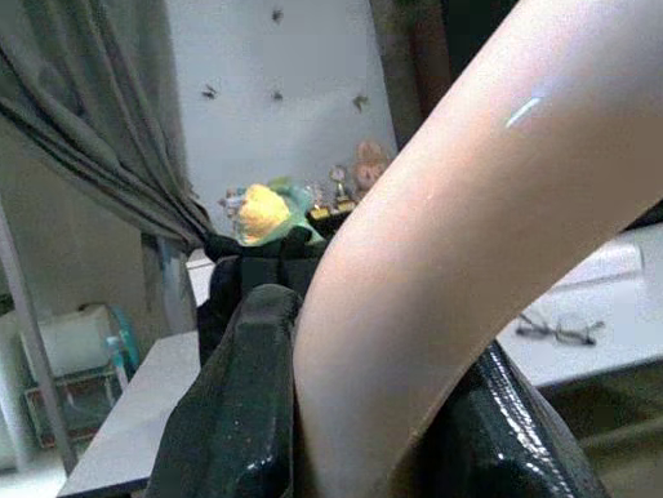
Is the point at (319, 328) more distant from the camera than 10 cm? Answer in JSON. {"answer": false}
Work out how far the point at (266, 225) is from the camera's viewpoint. Measure in cm. Answer in JSON. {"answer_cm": 58.1}
Depth reading at the point at (108, 426)? Measure in cm. Answer in JSON. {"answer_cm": 80.3}
I need to know: is the point at (3, 101) nearer the camera than the point at (409, 239) is? Answer in JSON. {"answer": false}
The point at (3, 101) from the point at (337, 272), distance? Measure in cm. Answer in JSON. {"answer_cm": 150.0}
